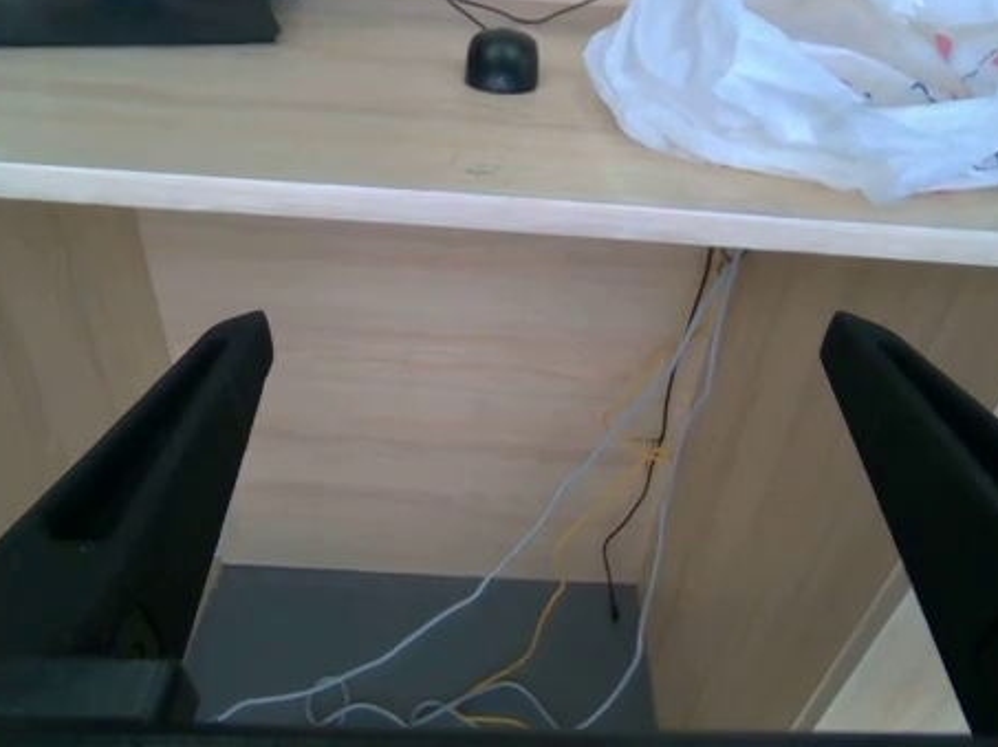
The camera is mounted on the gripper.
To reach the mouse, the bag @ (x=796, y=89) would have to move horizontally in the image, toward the left.
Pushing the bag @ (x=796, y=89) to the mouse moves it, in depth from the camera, farther
